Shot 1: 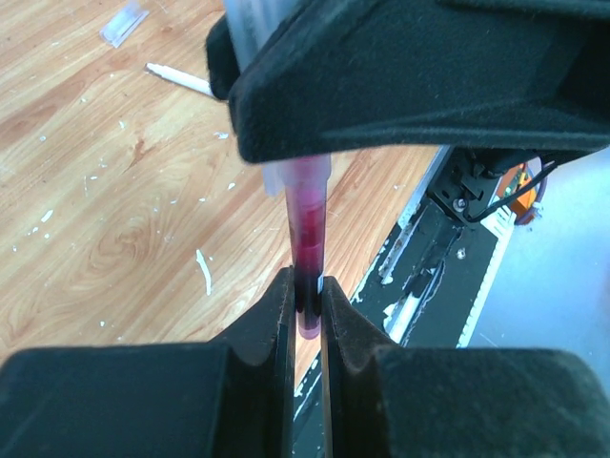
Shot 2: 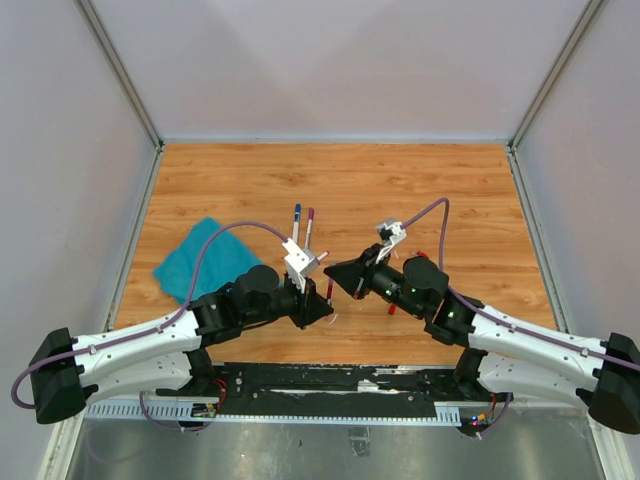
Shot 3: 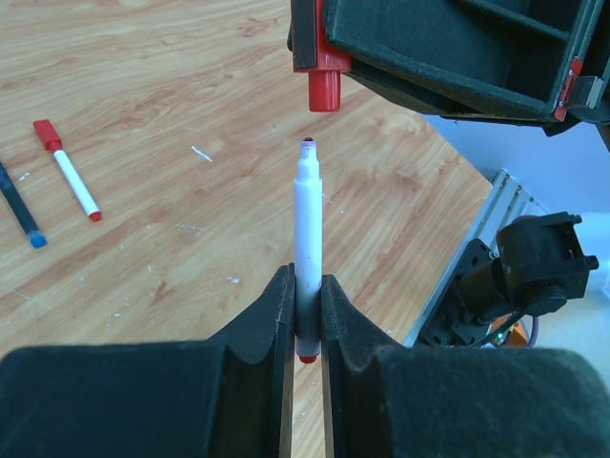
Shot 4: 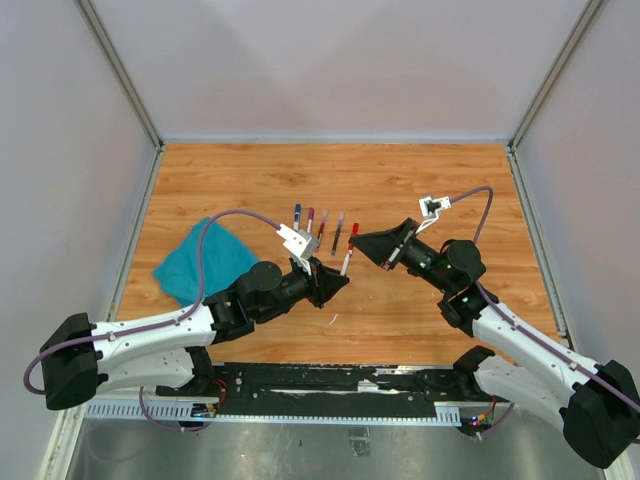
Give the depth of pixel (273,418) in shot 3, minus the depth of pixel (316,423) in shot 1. -208 millimeters
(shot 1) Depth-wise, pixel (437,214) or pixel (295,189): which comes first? pixel (295,189)
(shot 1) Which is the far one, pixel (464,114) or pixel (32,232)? pixel (32,232)
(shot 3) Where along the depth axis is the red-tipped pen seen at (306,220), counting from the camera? 117 millimeters
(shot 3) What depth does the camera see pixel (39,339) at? 261 millimeters
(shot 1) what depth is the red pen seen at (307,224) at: 104 millimeters
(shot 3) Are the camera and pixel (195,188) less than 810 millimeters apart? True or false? true
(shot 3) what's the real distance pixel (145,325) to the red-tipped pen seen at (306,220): 235 millimeters
